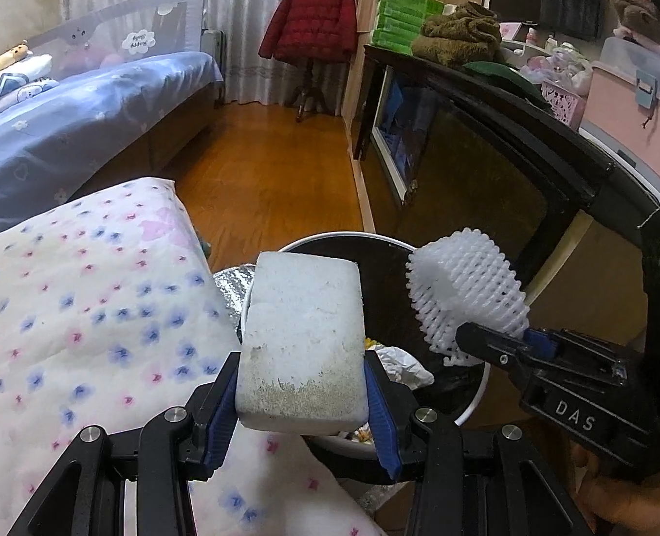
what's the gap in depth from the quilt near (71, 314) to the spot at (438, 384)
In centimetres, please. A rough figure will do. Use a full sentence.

Seen from the camera, the spot at (438, 384) lies further off than the quilt near (71, 314) by about 10 centimeters.

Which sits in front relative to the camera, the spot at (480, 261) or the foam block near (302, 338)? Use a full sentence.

In the comparison between the spot at (480, 261) and the foam block near (302, 338), the closer to the camera is the foam block near (302, 338).

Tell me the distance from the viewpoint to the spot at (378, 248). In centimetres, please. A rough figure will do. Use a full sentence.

The picture puts the spot at (378, 248) at a depth of 29 centimeters.

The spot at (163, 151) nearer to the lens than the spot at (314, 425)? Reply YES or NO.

NO

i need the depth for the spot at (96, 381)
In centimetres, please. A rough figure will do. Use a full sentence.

The range from the camera to the spot at (96, 381) is 12 centimeters.

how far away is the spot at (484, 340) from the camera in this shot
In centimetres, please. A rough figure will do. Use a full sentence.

The distance from the camera to the spot at (484, 340) is 15 centimeters.

